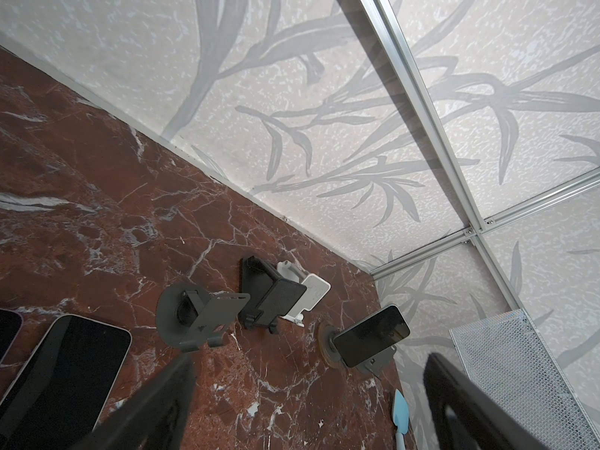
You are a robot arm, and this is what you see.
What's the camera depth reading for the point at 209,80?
The estimated depth of the point at 209,80 from the camera is 42.0 cm.
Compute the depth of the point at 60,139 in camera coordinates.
The depth of the point at 60,139 is 33.5 cm.
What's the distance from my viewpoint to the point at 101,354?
The image puts the point at 101,354 at a depth of 26.6 cm.
